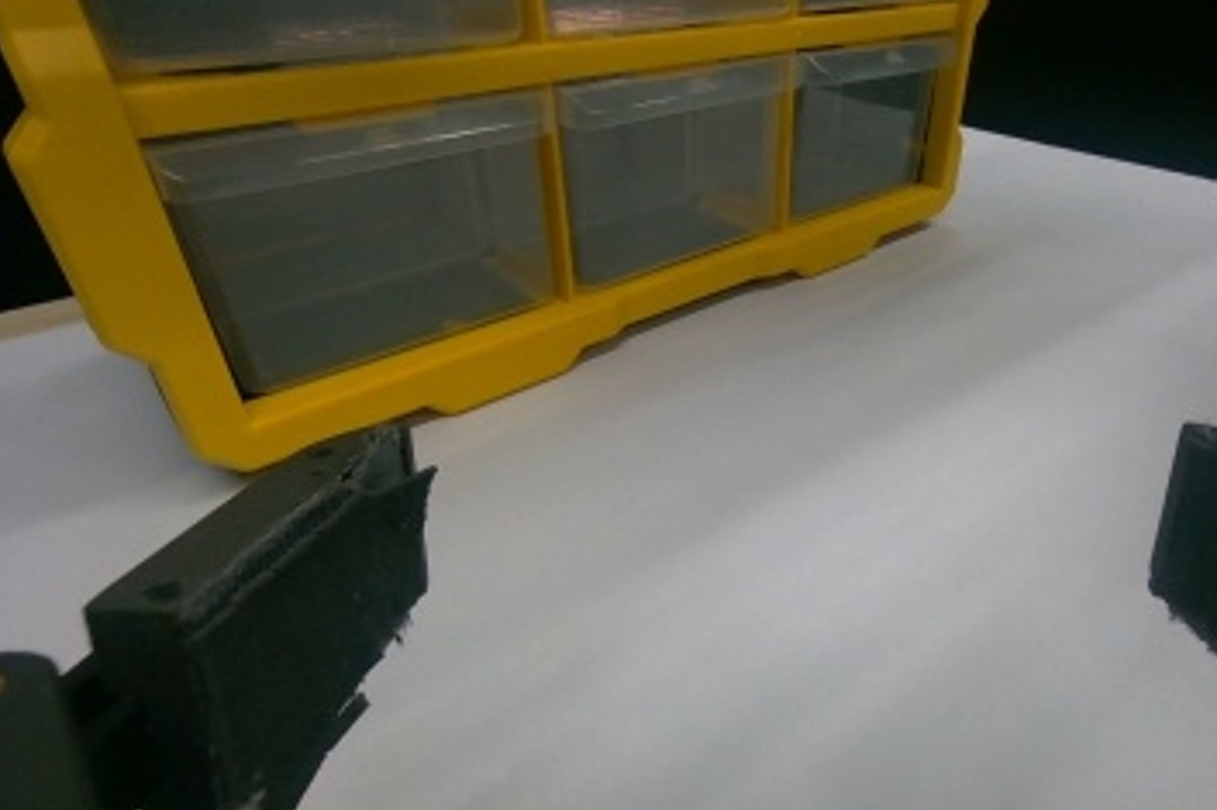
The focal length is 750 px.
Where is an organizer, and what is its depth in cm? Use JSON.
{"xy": [377, 187], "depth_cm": 23.6}
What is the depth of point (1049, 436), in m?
0.274
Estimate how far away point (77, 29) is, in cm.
17.1
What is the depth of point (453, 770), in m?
0.166
